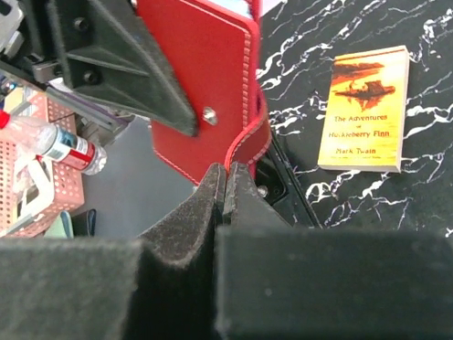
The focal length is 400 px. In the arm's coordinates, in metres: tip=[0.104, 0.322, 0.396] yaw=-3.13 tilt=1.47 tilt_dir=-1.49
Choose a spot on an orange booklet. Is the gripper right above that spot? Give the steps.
Orange booklet: at (368, 90)
Spot straight below the gripper: (429, 302)
Offset right in the image: about -0.010 m
Offset up in the image: about 0.269 m
Image right, in the arm's axes = (cos(yaw), sin(yaw)) = (cos(-3.13), sin(-3.13)) = (-1.000, -0.012)
Image up, in the arm's axes = (-sin(yaw), cos(yaw)) = (0.012, -1.000)
Move = offset right * image right + offset up * image up = -0.010 * (-1.000, -0.012) + 0.269 * (0.012, -1.000) = (0.013, -0.269) m
Target = tip + move = (0.104, 0.322) + (0.013, -0.269) = (0.117, 0.053) m
Distance to move = sqrt(0.013^2 + (-0.269)^2) = 0.269 m
Lined up (within 0.02 m)? 0.269 >= 0.02, so no
